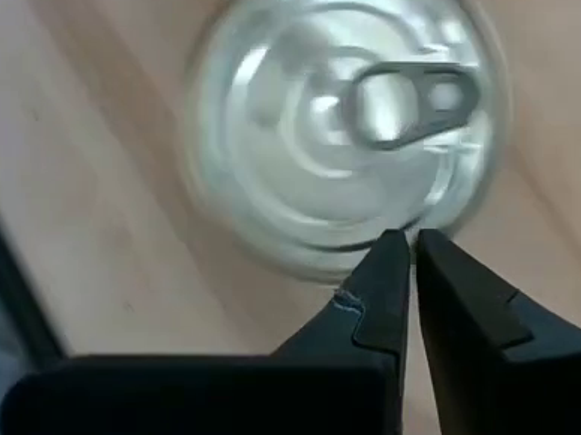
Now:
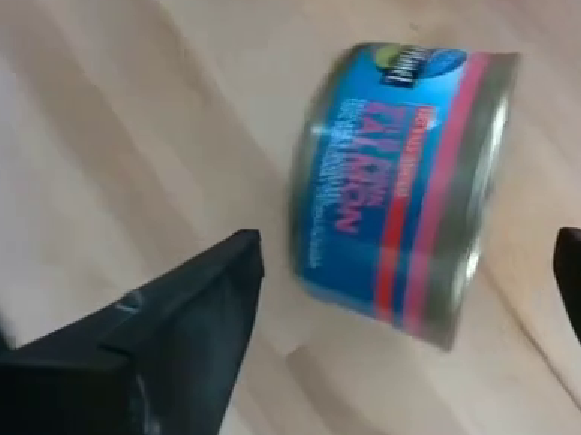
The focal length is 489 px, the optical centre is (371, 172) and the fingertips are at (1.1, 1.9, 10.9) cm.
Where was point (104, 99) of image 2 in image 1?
[109, 23]
